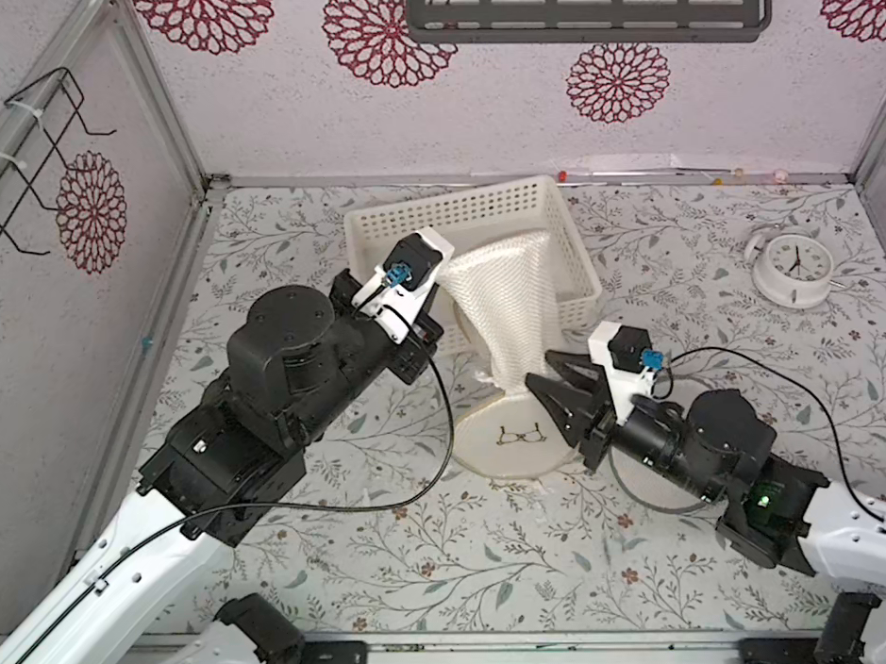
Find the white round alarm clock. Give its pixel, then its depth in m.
(792, 271), 1.058 m
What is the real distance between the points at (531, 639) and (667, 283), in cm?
54.7
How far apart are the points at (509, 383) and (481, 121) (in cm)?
61.3
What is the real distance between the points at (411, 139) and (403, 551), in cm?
66.6
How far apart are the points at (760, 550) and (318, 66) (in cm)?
89.8
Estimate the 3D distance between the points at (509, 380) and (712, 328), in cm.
46.7
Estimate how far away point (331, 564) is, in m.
0.833
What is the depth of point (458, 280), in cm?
59.6
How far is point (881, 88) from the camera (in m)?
1.153
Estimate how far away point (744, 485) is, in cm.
58.6
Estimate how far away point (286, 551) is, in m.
0.846
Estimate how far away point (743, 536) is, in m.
0.590
